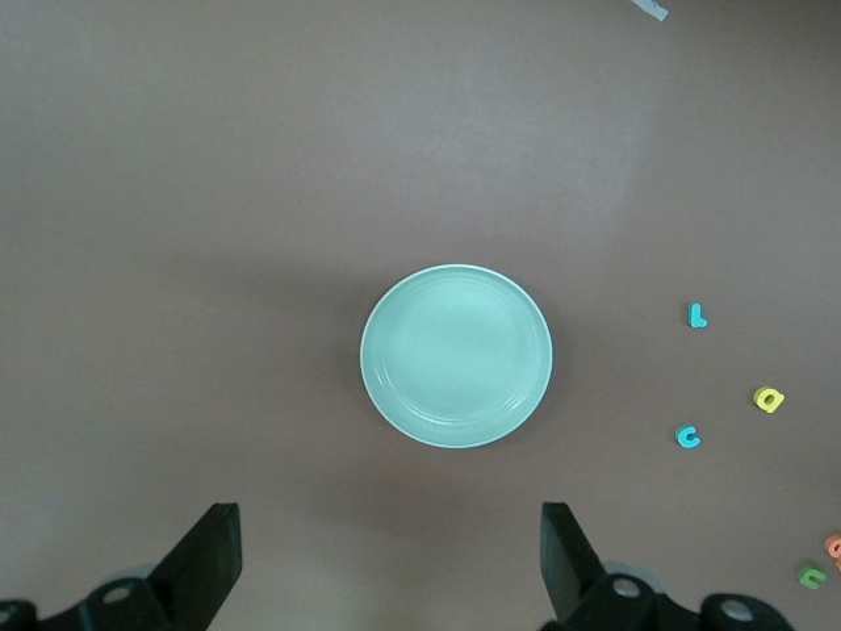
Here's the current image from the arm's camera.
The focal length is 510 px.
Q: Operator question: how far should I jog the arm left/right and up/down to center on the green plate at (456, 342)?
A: In the wrist camera view, aligning the jaws with the green plate takes a move of 4.4 cm to the right and 0.6 cm up.
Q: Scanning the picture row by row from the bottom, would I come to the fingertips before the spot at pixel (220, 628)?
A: No.
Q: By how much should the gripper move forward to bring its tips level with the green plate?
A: Along the gripper's pointing direction, the green plate lies ahead of the fingertips by 38.1 cm.
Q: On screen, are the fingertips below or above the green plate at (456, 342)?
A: In the image, the fingertips are below the green plate at (456, 342).
